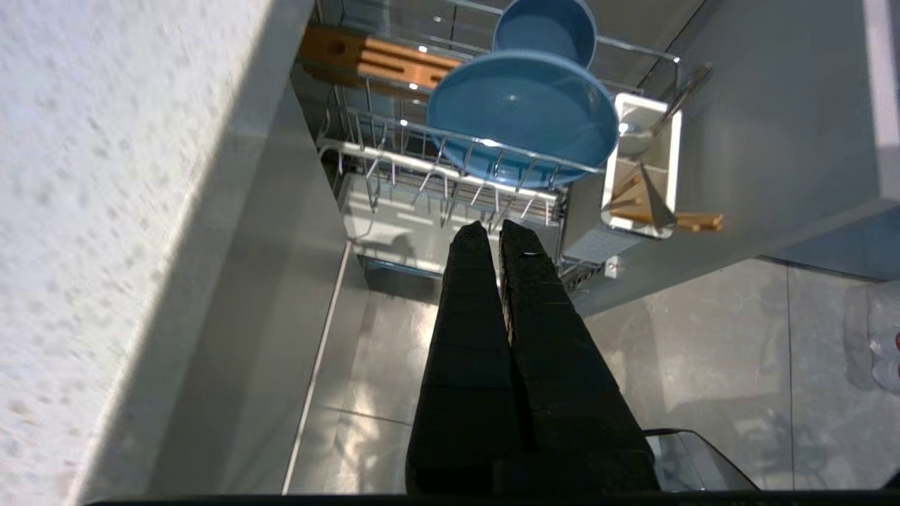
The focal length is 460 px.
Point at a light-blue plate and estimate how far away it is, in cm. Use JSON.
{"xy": [520, 99], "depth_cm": 43.6}
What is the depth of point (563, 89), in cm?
41.0
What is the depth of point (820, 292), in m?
1.11
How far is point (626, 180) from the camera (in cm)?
44.5
